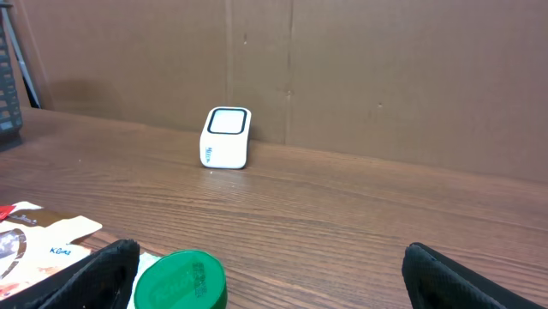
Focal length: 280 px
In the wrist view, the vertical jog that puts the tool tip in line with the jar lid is 10.3 cm down.
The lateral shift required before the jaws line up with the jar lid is 6.6 cm left.
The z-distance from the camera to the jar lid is 20.7 cm.
